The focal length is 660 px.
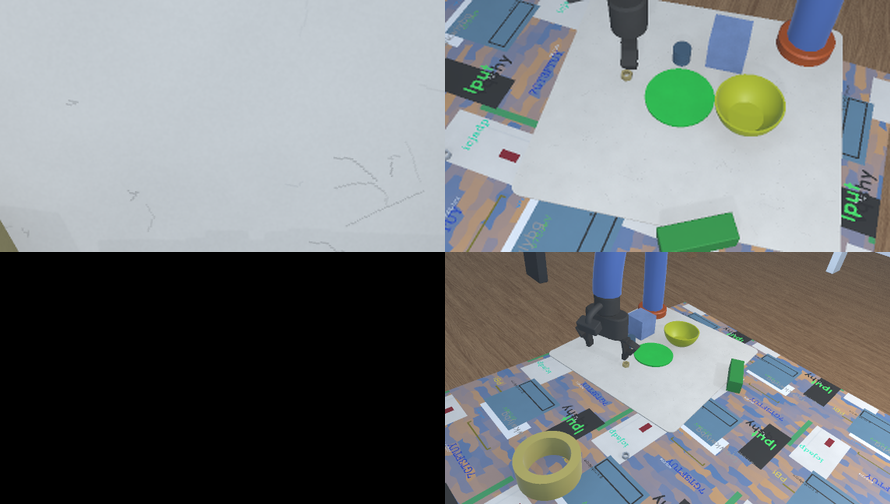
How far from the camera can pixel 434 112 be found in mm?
116

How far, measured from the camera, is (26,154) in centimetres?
12.4

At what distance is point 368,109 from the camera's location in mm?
117

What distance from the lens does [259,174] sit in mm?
122

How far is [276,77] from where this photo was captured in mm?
116
